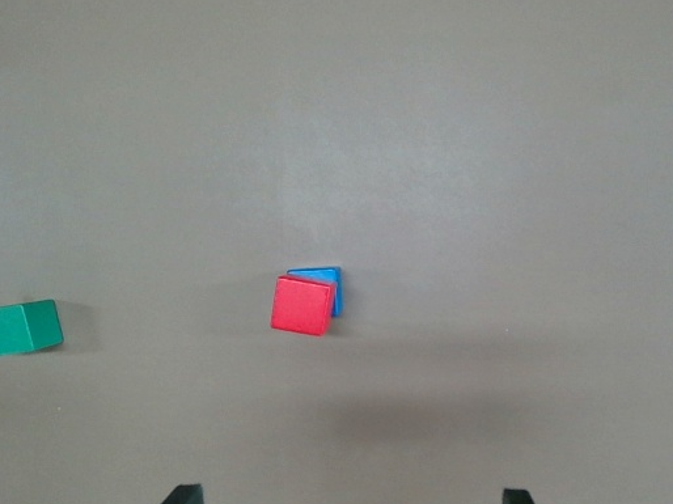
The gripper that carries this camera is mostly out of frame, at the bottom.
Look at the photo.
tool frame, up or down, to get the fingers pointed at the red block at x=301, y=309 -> up
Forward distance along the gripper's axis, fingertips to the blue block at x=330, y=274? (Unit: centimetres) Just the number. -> 35.7
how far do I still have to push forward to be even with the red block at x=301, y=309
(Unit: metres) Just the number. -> 0.301
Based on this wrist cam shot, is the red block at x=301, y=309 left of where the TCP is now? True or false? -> true
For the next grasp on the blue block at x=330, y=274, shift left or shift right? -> left
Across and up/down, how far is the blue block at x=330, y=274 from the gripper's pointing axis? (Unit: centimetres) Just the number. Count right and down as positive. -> -4.7, -6.0
